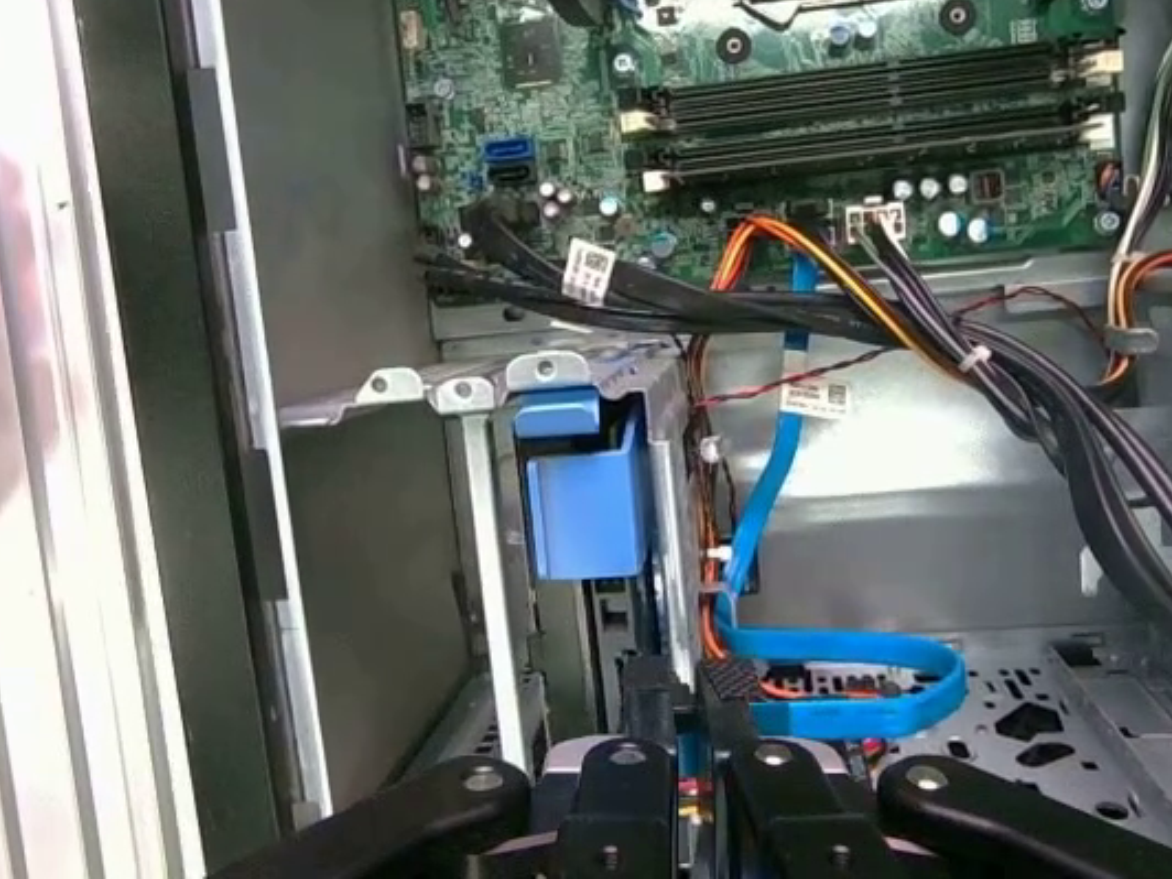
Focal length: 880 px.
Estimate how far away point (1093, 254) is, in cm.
30.5
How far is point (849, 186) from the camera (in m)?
0.30
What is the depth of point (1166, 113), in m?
0.29
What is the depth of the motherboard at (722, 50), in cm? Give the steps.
Physical span ≈ 24.5 cm
Endpoints: (402, 50), (1118, 50)
Span in the image = 1118 - 402 = 716 px
Distance = focal length * physical span / span in the image = 880 * 24.5 / 716 = 30.1 cm
